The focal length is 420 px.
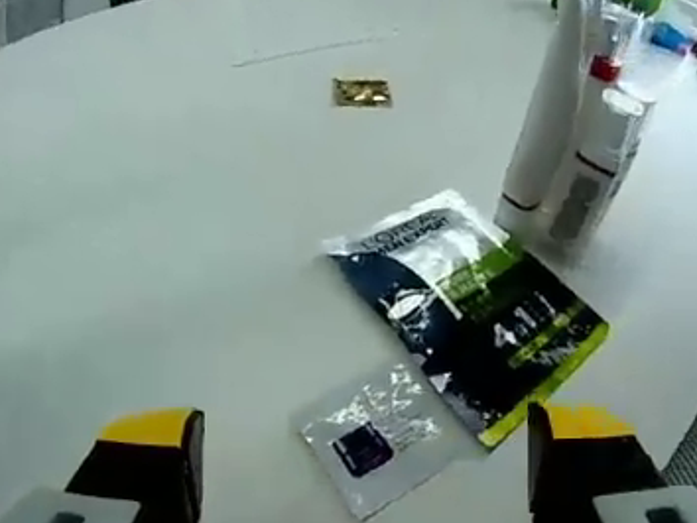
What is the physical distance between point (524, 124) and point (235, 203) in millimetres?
208

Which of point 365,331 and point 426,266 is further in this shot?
point 426,266

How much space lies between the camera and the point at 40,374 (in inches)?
7.71

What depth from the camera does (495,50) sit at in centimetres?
55.8

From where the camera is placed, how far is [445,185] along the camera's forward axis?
1.055 feet

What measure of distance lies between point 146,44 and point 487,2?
74.8cm

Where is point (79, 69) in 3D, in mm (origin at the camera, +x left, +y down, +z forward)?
(415, -278, 488)

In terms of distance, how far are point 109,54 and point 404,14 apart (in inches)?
20.48

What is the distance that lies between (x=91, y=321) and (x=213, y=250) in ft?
0.314

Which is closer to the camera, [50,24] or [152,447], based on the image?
[152,447]

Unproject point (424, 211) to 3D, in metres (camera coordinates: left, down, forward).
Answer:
(-0.055, -0.036, 0.297)

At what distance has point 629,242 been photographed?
286 mm

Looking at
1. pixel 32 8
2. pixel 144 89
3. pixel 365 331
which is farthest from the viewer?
pixel 32 8

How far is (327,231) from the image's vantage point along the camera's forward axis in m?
0.283

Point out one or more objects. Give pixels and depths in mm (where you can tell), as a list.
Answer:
- small clear sachet (365,435)
- white round table (121,238): 270 mm
- white tube (540,130): 218 mm
- clear-capped pump bottle (607,89)
- gold sachet (357,93): 420 mm

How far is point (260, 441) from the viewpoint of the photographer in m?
0.189

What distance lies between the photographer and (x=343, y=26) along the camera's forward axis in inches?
22.99

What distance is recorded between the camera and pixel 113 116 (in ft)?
1.264
